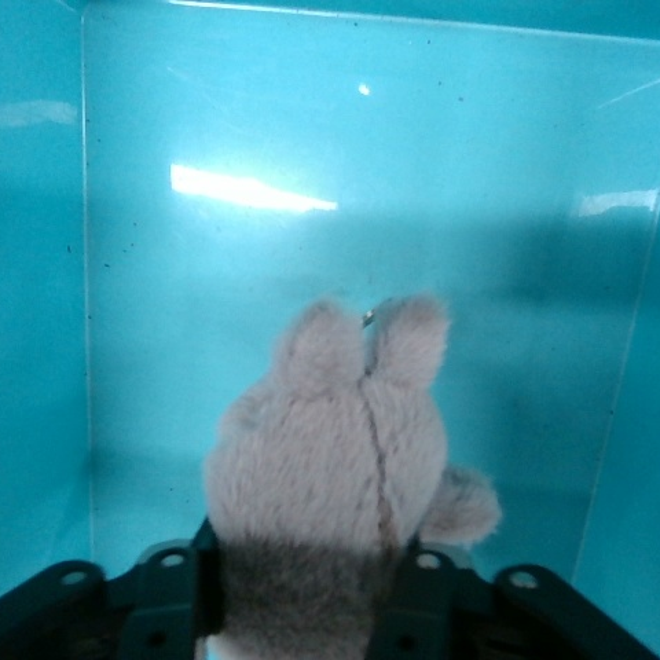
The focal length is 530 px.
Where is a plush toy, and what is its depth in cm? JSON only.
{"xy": [329, 473], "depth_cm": 12.5}
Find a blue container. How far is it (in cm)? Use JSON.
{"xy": [142, 178], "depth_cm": 20.3}
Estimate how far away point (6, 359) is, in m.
0.18
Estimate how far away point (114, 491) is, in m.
0.24
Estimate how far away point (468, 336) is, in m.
0.21
